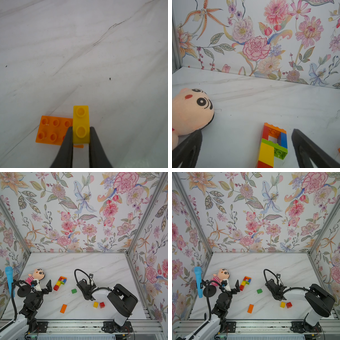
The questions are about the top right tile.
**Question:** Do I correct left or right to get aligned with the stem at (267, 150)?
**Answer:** For the stem at (267, 150), it's right.

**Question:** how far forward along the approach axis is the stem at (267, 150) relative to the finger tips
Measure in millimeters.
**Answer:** 60 millimeters.

